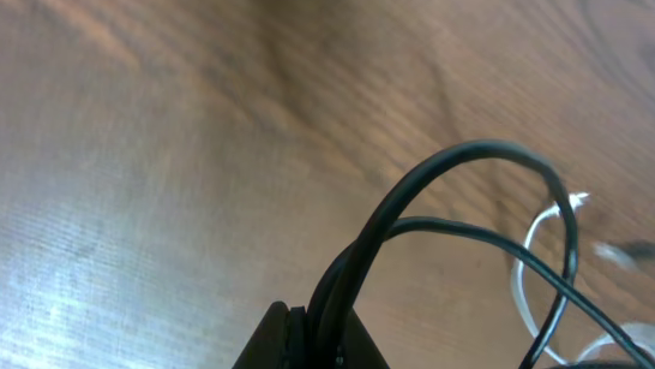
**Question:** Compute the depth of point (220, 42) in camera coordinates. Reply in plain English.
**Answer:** Relative to the camera, point (220, 42) sits at a depth of 24.0 cm.

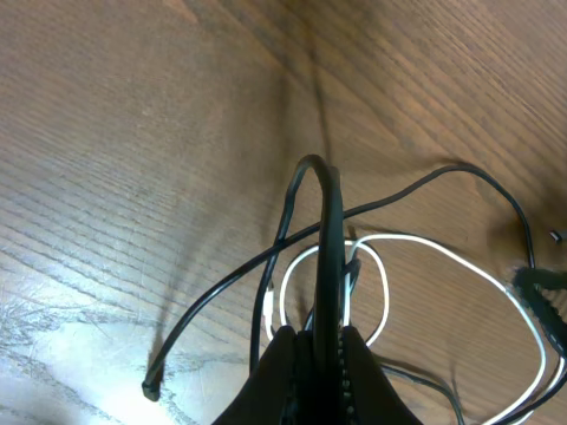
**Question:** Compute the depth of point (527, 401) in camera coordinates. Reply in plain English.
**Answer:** Relative to the camera, point (527, 401) sits at a depth of 34.7 cm.

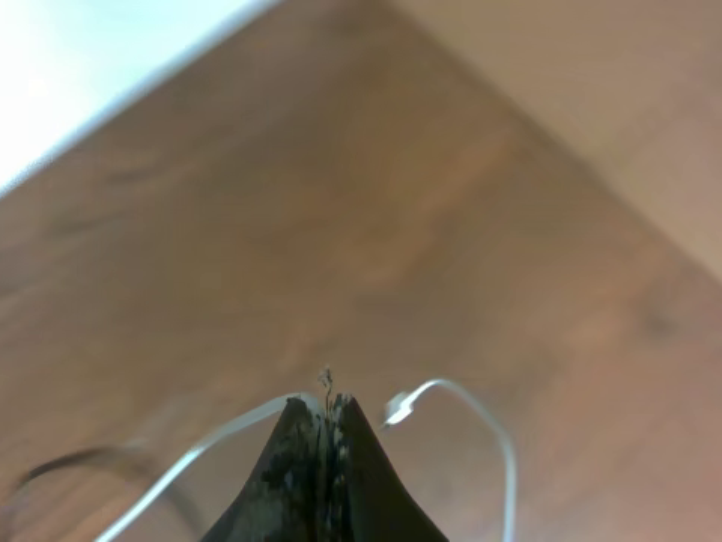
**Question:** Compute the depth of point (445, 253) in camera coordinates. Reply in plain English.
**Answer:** Relative to the camera, point (445, 253) sits at a depth of 50.8 cm.

